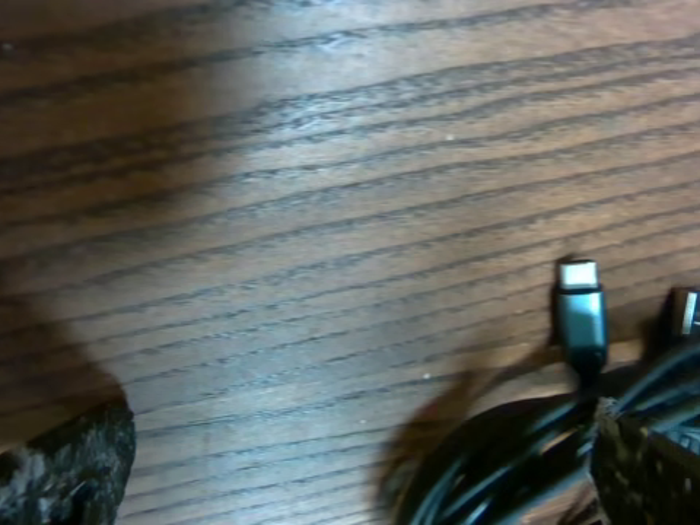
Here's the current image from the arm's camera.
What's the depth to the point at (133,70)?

around 0.076 meters

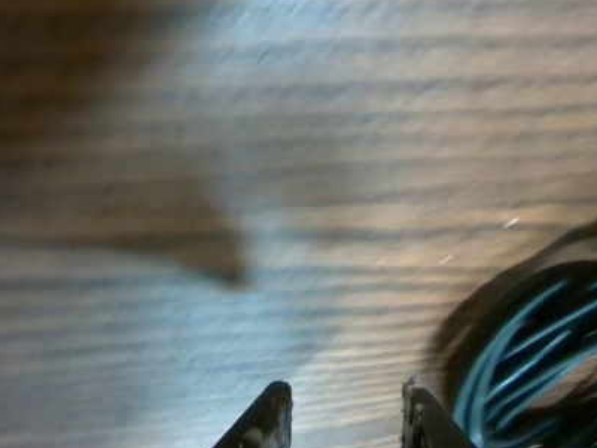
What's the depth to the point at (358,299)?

around 0.118 meters

